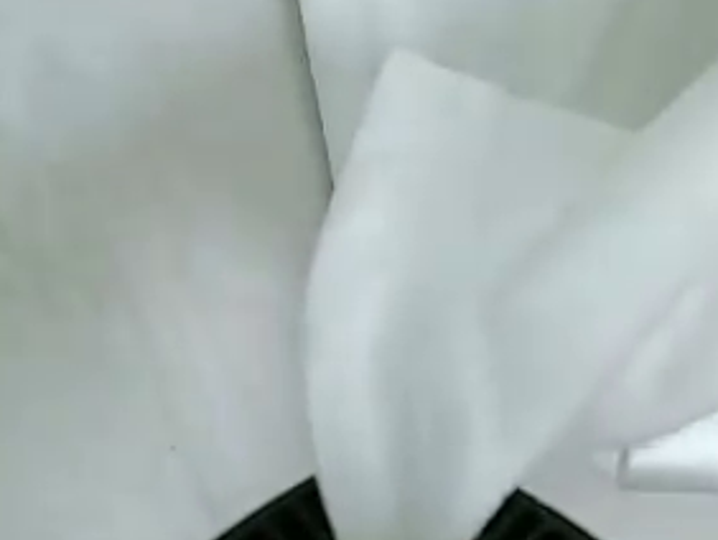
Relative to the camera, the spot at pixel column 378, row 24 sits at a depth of 21 centimeters.
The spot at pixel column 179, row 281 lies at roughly 23 centimeters from the camera.
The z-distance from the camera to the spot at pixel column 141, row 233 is 23 centimeters.
